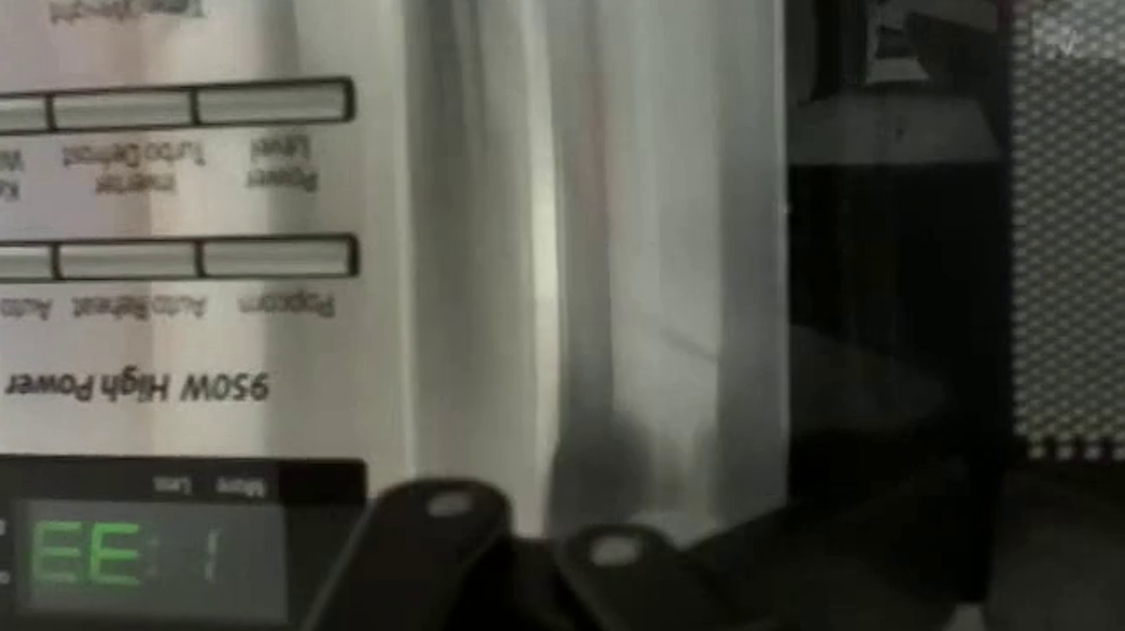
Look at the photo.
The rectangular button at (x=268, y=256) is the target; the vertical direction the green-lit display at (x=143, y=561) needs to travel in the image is up.
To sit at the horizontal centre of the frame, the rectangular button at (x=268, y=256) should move right.
